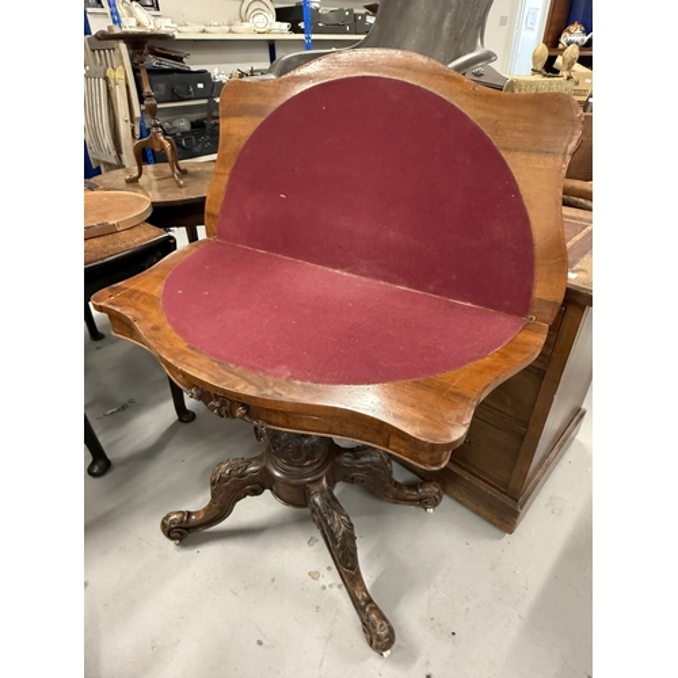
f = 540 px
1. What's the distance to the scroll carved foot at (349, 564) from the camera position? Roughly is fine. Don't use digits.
One thousand one hundred eighty-seven millimetres.
